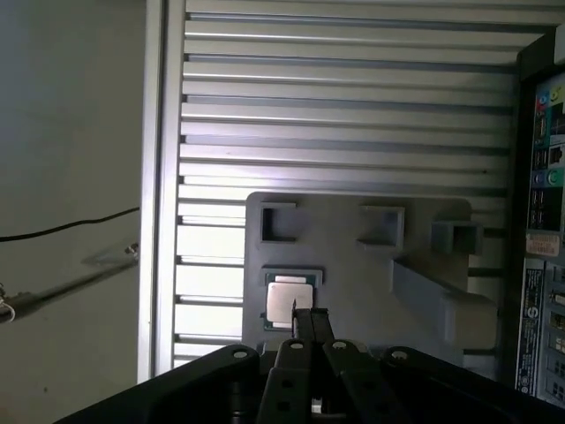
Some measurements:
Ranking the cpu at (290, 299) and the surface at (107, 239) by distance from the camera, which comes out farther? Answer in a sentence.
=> Between the cpu at (290, 299) and the surface at (107, 239), the more distant from the lens is the surface at (107, 239).
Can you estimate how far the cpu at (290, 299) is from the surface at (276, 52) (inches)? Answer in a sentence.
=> As the crow flies, the surface at (276, 52) to the cpu at (290, 299) is 9.3 in.
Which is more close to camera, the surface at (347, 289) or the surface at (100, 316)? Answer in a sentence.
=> Checking the surface at (347, 289) against the surface at (100, 316), the one with less depth is the surface at (347, 289).
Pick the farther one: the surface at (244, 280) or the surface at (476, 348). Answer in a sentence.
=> Out of the surface at (244, 280) and the surface at (476, 348), the one further from the camera is the surface at (244, 280).
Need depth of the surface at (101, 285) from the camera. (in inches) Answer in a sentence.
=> The distance between the camera and the surface at (101, 285) comes out to 46.7 in.
